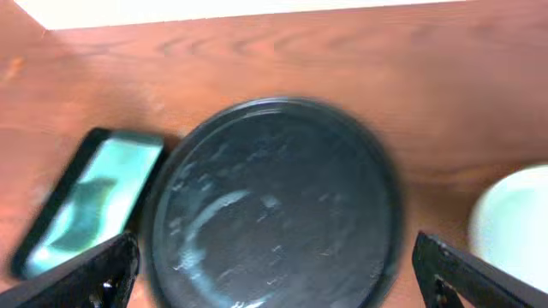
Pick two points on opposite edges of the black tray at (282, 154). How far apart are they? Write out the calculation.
Real size ≈ 36.7 cm
Edges: (145, 202), (401, 202)
Size in the image = 401 - 145 = 256 px
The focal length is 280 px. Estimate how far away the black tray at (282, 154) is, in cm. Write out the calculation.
Depth = focal length × real size / size in the image = 280 × 36.7 / 256 = 40.1 cm
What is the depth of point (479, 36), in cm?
40.4
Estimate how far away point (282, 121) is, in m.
0.431
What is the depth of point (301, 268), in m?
0.332
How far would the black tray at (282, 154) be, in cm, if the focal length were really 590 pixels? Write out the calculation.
Depth = focal length × real size / size in the image = 590 × 36.7 / 256 = 84.6 cm
